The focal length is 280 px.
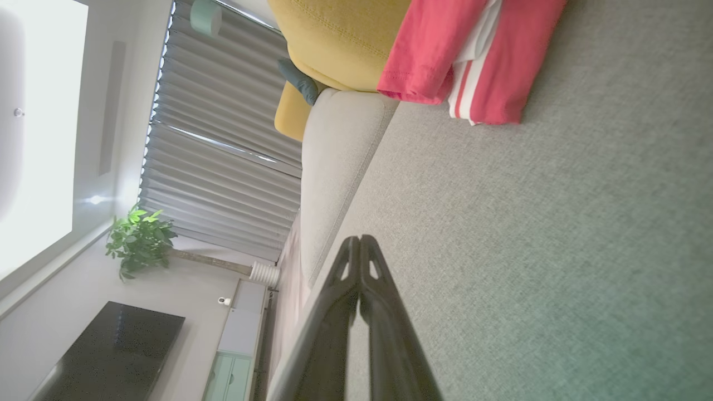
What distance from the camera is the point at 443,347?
169mm

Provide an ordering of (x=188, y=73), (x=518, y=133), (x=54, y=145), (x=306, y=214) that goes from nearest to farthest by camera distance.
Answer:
(x=518, y=133), (x=306, y=214), (x=54, y=145), (x=188, y=73)

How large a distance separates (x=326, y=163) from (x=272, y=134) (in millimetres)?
3117

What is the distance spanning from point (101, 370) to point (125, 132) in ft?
8.89

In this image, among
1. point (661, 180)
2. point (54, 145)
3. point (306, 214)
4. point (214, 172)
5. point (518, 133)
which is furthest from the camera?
point (214, 172)

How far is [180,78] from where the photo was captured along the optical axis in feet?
10.34

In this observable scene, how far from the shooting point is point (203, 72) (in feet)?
10.37

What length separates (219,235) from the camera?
13.534 feet

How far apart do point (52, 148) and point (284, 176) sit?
2.32 metres

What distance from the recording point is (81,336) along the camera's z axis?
2.21 metres

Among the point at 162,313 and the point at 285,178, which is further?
the point at 285,178

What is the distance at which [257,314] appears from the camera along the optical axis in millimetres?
2908

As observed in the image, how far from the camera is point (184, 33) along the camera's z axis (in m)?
2.97

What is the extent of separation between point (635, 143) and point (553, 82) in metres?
0.06

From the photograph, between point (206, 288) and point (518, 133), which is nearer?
point (518, 133)

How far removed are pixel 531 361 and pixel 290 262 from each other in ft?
10.56

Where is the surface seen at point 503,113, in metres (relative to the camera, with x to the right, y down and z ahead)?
(0.086, -0.064, 0.159)

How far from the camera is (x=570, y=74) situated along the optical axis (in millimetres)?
145

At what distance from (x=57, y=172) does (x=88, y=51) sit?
118.5cm

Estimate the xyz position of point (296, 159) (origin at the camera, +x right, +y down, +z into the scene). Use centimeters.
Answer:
(-83.5, -87.3, 379.2)

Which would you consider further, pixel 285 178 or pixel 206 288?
pixel 285 178

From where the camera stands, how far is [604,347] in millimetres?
104

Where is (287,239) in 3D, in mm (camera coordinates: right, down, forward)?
(-1055, 259, 4176)
